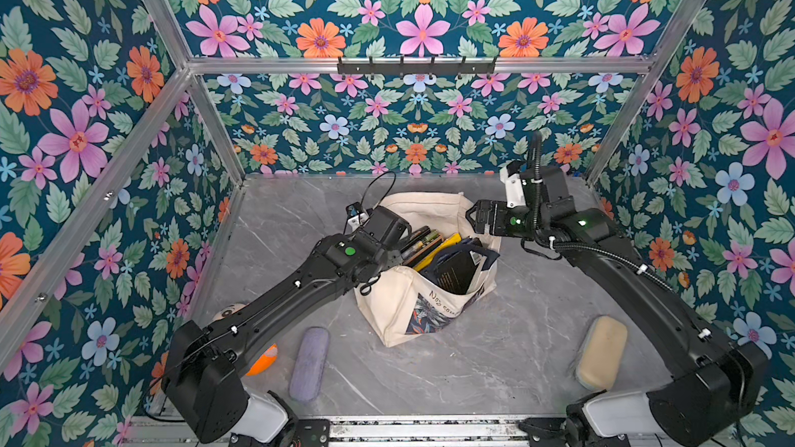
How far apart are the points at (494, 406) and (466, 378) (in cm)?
7.7
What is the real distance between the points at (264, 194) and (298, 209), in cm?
13.9
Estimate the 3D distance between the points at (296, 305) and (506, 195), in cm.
43.1
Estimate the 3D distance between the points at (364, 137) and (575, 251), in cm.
76.6
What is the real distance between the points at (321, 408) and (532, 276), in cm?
61.7
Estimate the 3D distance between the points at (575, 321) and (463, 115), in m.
0.633
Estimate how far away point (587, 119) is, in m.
1.100
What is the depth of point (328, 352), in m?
0.869
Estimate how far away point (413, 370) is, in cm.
84.3
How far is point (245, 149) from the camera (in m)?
1.185
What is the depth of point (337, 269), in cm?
53.0
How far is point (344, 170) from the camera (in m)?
1.254
